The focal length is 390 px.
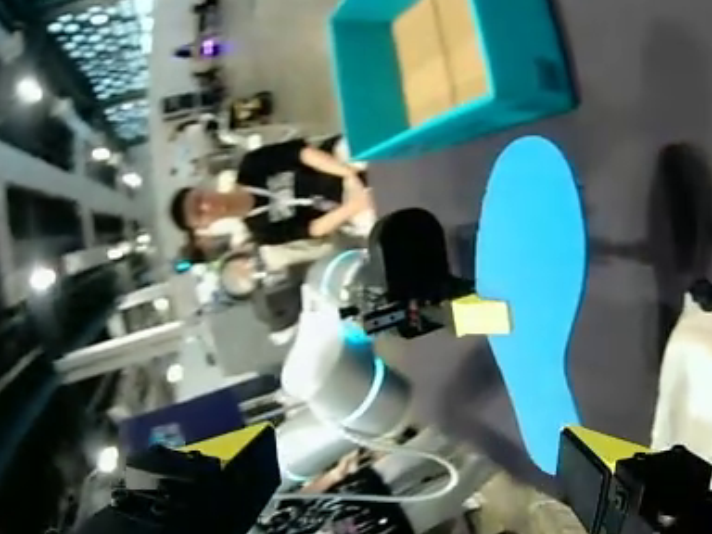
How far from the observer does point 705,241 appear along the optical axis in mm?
276

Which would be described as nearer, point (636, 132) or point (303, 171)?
point (636, 132)

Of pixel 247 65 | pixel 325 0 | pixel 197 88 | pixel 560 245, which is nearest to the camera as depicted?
pixel 560 245

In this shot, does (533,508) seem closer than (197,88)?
Yes

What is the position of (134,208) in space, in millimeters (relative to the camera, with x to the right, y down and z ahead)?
(-3887, -1039, 5971)

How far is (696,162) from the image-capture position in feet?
0.878

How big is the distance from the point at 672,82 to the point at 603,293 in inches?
10.75

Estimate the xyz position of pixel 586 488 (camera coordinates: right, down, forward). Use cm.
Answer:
(5.6, 5.6, 7.4)

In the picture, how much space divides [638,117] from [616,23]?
4.60 inches

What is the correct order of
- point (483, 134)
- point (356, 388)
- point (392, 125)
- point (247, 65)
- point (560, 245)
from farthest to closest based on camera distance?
point (247, 65)
point (392, 125)
point (483, 134)
point (356, 388)
point (560, 245)

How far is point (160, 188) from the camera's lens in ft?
19.843

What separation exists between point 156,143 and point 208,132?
0.967 m

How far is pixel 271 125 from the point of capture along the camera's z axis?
4174 millimetres

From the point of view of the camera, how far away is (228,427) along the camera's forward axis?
5.658 feet

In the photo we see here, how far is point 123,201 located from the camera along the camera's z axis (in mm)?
5901

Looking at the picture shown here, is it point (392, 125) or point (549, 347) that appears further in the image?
point (392, 125)

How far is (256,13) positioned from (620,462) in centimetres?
565.9

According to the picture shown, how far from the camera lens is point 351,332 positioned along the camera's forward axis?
480 mm

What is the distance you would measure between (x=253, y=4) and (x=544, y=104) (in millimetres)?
5599

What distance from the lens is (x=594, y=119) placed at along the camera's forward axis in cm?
37.1

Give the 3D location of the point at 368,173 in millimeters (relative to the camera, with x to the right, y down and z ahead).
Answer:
(25, -226, 927)

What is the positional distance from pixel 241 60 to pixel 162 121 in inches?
73.15

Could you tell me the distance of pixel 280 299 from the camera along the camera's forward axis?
2.666 metres
